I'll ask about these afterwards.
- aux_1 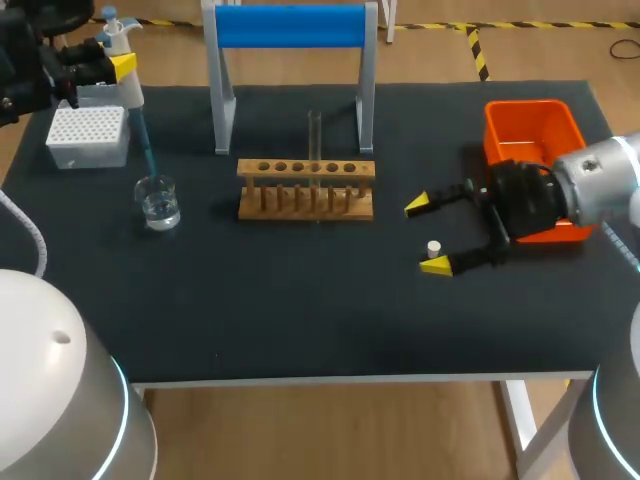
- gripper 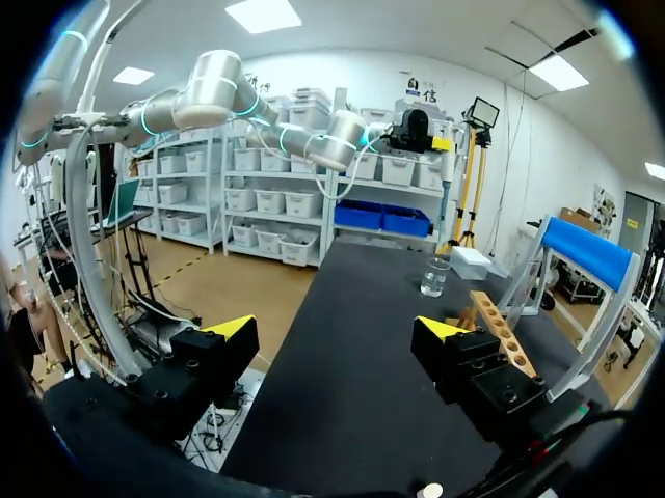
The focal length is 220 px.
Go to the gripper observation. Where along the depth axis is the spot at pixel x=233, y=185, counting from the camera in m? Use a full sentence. The distance from the camera to the spot at pixel x=233, y=185 comes out to 2.52 m.
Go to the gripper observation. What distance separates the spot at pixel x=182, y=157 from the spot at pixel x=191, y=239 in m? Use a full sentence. The distance separating the spot at pixel x=182, y=157 and the spot at pixel x=191, y=239 is roughly 1.15 m.
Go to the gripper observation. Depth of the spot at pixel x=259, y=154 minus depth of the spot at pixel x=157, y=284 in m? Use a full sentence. Along the viewing axis, the spot at pixel x=259, y=154 lies beyond the spot at pixel x=157, y=284 by 0.48 m.
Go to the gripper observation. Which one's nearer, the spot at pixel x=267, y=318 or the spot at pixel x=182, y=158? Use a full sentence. Between the spot at pixel x=267, y=318 and the spot at pixel x=182, y=158, the one closer to the camera is the spot at pixel x=267, y=318.
